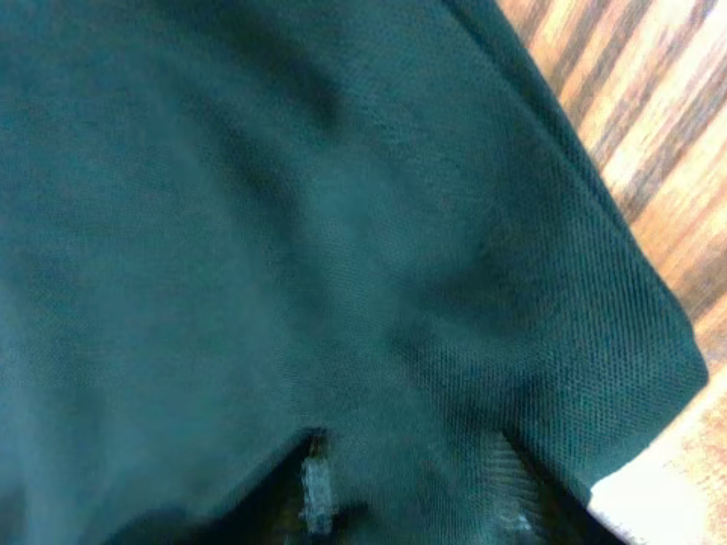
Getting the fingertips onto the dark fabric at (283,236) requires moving 2.7 cm to the left, 3.5 cm up and 2.4 cm forward.
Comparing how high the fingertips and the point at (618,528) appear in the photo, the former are higher.
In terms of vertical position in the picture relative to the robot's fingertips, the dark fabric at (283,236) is further up.
